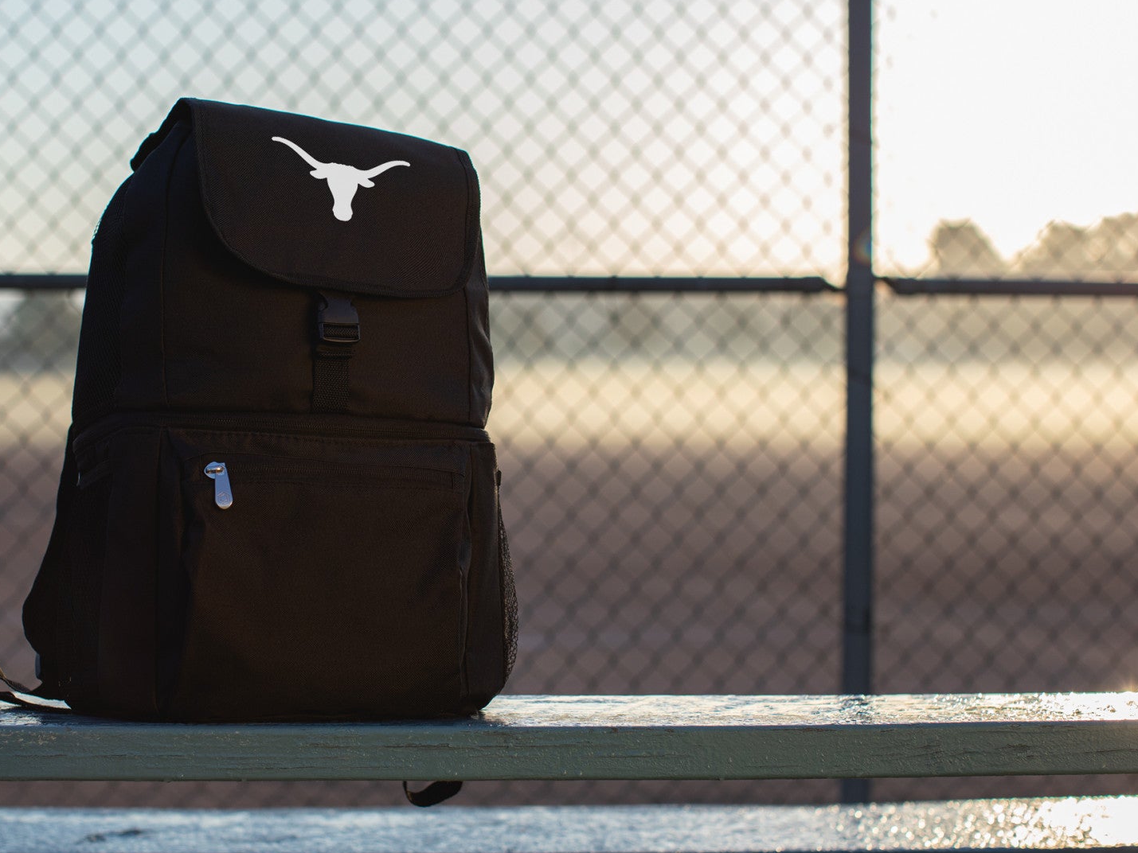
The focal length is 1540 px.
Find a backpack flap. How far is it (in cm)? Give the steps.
Pixel: (332, 200)
Opposite edges: (147, 140), (475, 248)
Size in the image = √((475 - 147)² + (248 - 140)²) = 345 px
Actual size ≈ 24.8 cm
Depth = focal length · actual size / size in the image = 1540 · 24.8 / 345 = 110.7 cm
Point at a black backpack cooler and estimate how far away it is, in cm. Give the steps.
Pixel: (281, 438)
Opposite edges: (257, 719), (305, 118)
Size in the image = √((305 - 257)² + (719 - 118)²) = 603 px
Actual size ≈ 42.4 cm
Depth = focal length · actual size / size in the image = 1540 · 42.4 / 603 = 108.3 cm
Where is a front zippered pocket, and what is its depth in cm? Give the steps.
Pixel: (314, 576)
Opposite edges: (162, 595), (471, 557)
Size in the image = √((471 - 162)² + (595 - 557)²) = 311 px
Actual size ≈ 21.6 cm
Depth = focal length · actual size / size in the image = 1540 · 21.6 / 311 = 107.0 cm
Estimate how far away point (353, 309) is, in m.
1.085
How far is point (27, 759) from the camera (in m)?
1.028
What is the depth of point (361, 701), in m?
1.083
